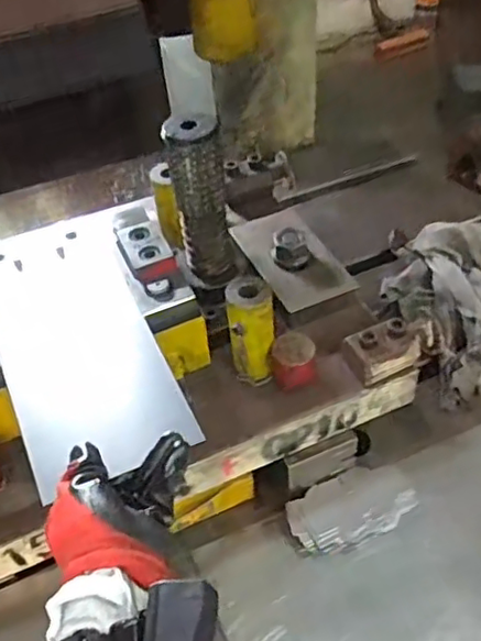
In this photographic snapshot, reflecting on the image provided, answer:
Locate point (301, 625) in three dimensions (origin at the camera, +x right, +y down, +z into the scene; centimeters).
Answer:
(5.5, 27.8, 57.9)

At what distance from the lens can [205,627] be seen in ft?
1.06

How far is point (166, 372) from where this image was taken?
530 millimetres

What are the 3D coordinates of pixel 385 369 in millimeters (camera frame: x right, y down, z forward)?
(134, 46, 602)

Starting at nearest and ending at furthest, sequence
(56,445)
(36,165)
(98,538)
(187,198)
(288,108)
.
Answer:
(98,538)
(56,445)
(187,198)
(288,108)
(36,165)

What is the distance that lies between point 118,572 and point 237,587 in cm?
27.7

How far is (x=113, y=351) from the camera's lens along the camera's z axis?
21.90 inches

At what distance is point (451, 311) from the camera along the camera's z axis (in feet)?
2.66

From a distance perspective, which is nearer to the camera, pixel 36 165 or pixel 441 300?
pixel 441 300

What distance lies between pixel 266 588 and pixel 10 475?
25.3cm

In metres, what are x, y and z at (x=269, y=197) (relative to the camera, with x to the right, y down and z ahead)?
(0.036, -0.151, 0.835)

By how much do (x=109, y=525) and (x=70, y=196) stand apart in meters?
1.18

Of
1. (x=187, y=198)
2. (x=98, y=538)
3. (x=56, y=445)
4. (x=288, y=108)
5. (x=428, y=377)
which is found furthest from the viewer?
(x=288, y=108)

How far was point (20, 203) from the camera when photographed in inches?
58.80

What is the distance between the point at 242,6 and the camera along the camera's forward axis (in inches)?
15.50

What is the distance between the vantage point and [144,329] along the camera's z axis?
1.861 ft

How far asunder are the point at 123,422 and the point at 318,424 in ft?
0.64

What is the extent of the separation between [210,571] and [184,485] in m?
0.11

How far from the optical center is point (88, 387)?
20.91 inches

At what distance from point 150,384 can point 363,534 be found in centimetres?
25.9

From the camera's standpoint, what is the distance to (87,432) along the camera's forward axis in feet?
1.63

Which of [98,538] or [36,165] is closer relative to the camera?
[98,538]

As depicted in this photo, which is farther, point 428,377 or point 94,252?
point 428,377
